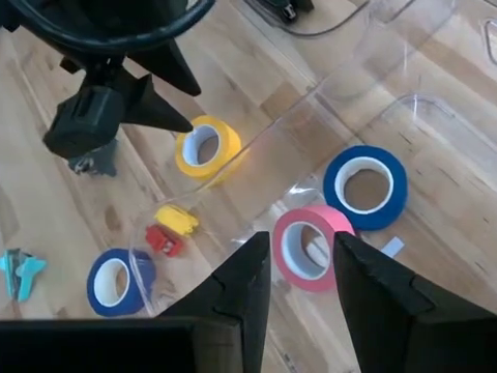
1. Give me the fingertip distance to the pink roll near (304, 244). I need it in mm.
Something like 141 millimetres.
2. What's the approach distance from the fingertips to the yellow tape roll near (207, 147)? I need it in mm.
About 232 millimetres along the axis.
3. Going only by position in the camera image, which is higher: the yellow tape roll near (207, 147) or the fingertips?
In the camera image, the yellow tape roll near (207, 147) appears higher than the fingertips.
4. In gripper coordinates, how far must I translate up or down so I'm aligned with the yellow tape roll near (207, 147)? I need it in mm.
In the end effector's frame, the vertical correction needed to align with the yellow tape roll near (207, 147) is 24 millimetres down.
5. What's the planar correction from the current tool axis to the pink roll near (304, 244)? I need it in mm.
In the gripper's frame, pointing the fingers straight at the pink roll near (304, 244) calls for a shift of 11 millimetres to the right and 70 millimetres down.
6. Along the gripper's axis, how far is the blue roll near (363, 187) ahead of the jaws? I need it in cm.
15.5 centimetres from the fingertips.
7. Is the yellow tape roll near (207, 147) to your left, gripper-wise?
Yes.
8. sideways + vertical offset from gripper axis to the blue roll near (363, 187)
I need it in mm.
The in-plane displacement from the gripper axis to the blue roll near (363, 187) amounts to 60 millimetres to the right and 38 millimetres down.
